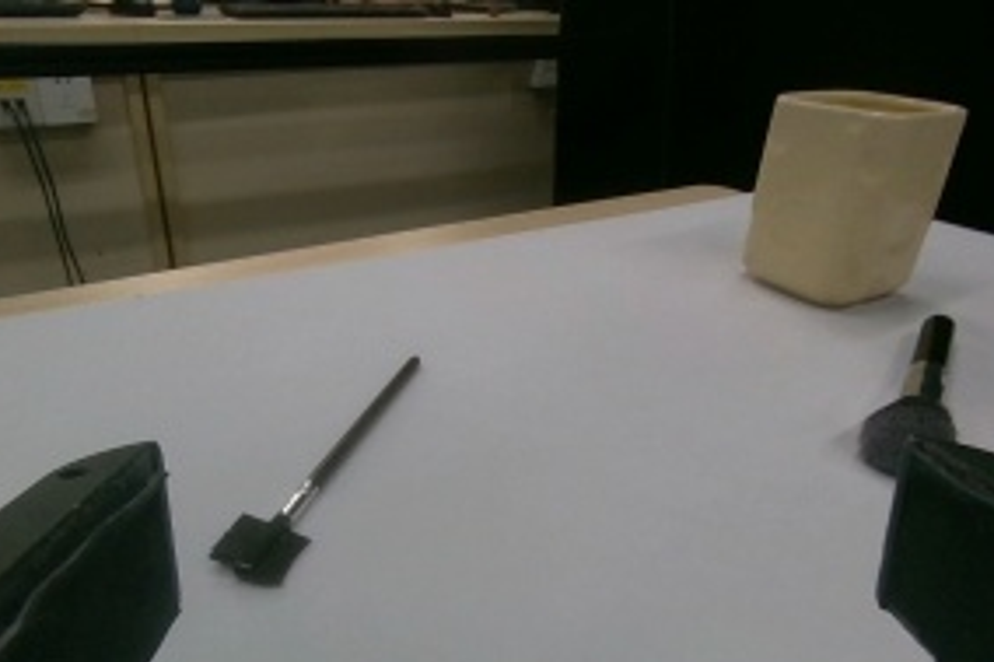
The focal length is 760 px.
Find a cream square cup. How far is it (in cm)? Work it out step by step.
Location: (862, 145)
Edge pixels: (761, 175), (931, 215)
Size in pixels = sqrt((931 - 761)**2 + (215 - 175)**2) = 175 px
Actual size ~ 9.7 cm
Depth = focal length * actual size / size in pixels = 760 * 9.7 / 175 = 42.1 cm
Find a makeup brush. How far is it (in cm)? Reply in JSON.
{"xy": [911, 418], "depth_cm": 29.4}
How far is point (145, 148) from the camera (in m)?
1.399
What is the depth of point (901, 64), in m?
1.082
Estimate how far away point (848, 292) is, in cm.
44.0
